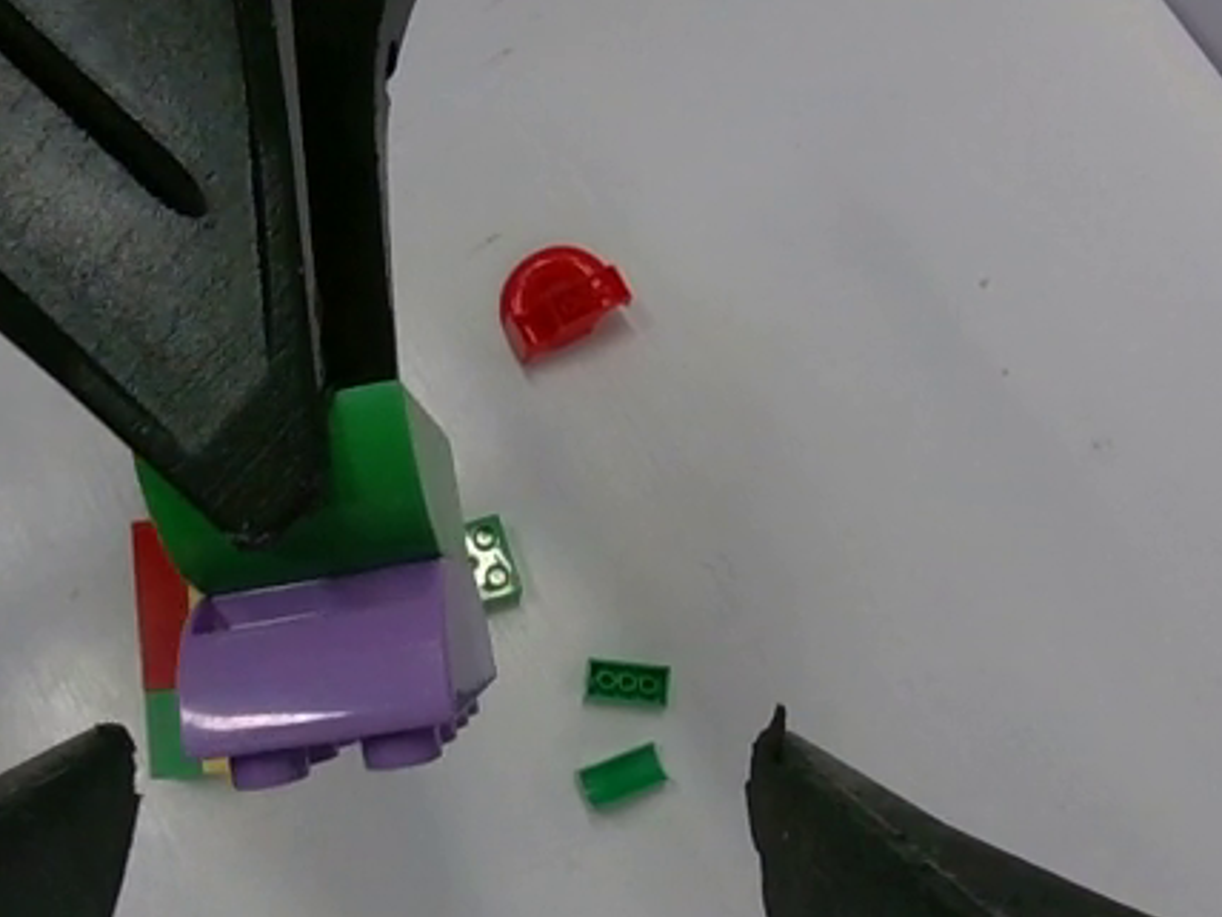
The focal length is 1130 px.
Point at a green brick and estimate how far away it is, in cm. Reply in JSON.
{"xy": [629, 684], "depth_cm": 43.1}
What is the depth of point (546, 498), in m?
0.450
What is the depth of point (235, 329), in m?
0.119
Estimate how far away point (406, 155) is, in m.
0.473
